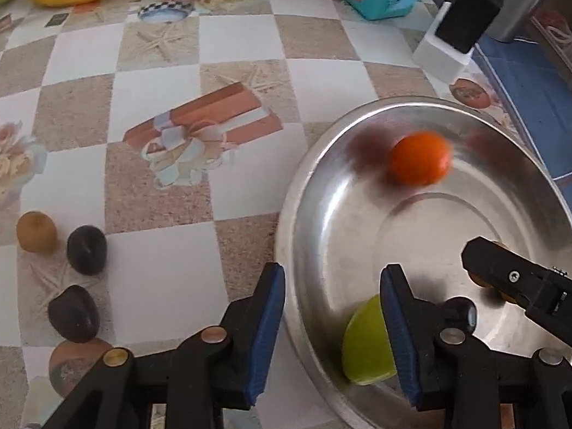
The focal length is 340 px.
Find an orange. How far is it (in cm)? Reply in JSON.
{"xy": [421, 157], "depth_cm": 20.8}
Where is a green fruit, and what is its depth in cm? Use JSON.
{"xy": [366, 354], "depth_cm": 14.2}
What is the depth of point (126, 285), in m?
0.153
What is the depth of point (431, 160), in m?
0.207
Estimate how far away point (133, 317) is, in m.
0.146
